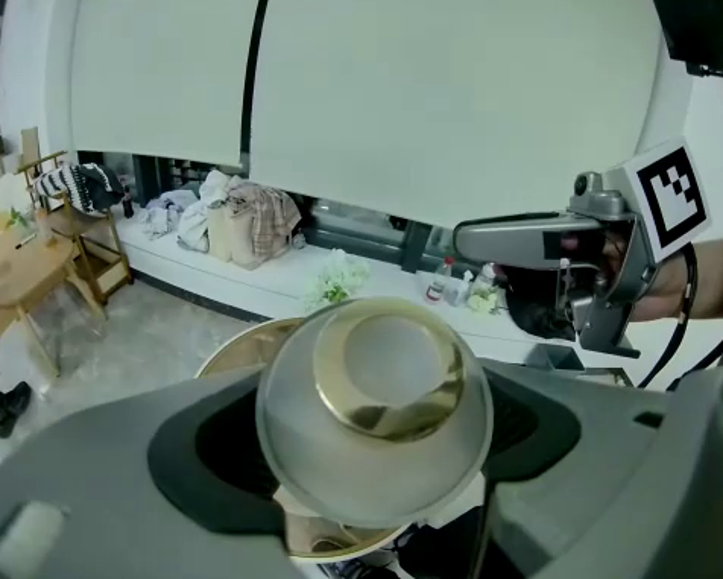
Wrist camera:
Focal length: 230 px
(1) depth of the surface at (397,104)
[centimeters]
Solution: 65.9 centimeters
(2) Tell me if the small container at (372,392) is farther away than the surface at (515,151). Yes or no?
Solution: No
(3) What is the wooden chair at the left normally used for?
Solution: Sitting on
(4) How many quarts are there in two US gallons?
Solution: 8 quarts
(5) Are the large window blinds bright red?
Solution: No, the blinds are a pale, whitish colour.
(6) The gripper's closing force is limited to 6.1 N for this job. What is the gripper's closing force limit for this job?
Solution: The closing force limit is 6.1 N.
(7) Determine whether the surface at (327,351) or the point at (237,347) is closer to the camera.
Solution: The surface at (327,351)
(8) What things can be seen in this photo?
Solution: There are window blinds, piled clothes or fabric, white flowers, a wooden chair and table, some bottles, a gripper with a square black-and-white marker, and a pale cup-like object with a gold band.
